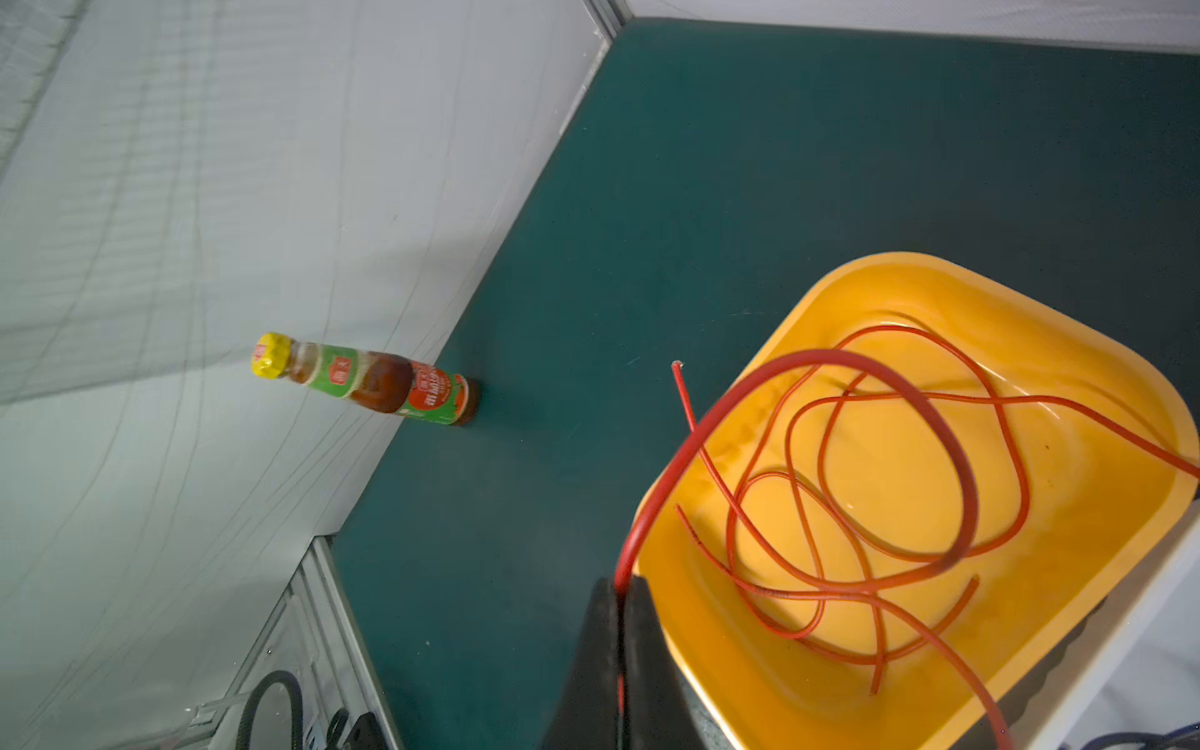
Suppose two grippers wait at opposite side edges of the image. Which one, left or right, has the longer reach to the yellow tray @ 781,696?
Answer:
left
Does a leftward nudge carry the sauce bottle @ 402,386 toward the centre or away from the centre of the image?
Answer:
away from the centre
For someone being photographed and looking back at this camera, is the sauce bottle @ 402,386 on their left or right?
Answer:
right
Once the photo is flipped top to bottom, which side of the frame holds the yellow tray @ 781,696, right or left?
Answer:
right
